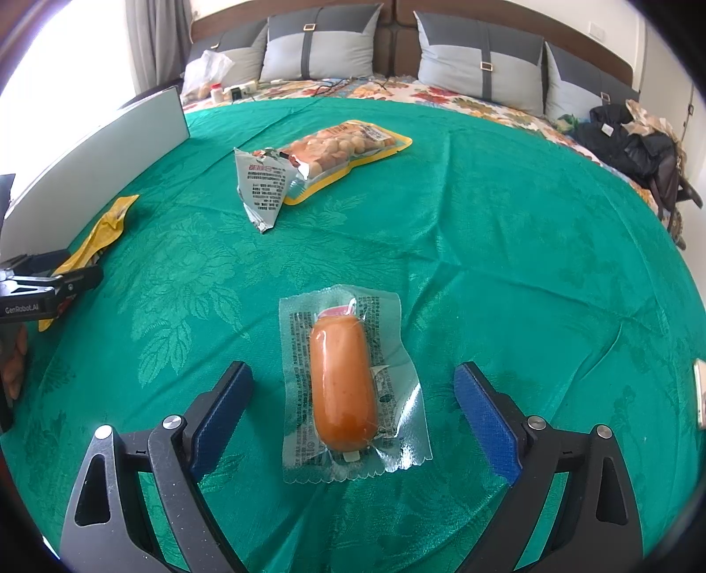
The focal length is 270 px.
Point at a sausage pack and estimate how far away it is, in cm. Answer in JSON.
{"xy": [348, 388], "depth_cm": 9.3}
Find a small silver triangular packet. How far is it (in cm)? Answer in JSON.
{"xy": [262, 187], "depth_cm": 17.4}
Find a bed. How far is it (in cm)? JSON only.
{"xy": [507, 220], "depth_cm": 18.1}
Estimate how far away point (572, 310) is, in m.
0.13
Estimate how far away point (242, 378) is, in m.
0.10
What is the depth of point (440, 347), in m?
0.12
